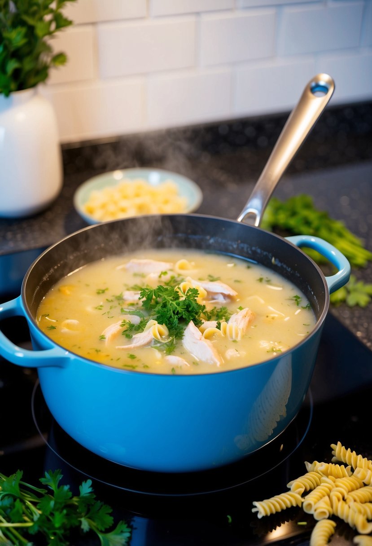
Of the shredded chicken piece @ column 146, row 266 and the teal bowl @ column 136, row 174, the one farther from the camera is the teal bowl.
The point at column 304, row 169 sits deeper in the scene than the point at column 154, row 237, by 0.299 m.
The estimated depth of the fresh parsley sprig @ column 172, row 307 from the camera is 0.740 m.
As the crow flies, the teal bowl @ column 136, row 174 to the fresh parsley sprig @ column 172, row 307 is 0.316 m.
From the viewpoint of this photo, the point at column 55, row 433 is 0.739 m away.
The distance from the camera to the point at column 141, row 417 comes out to 0.642 m.
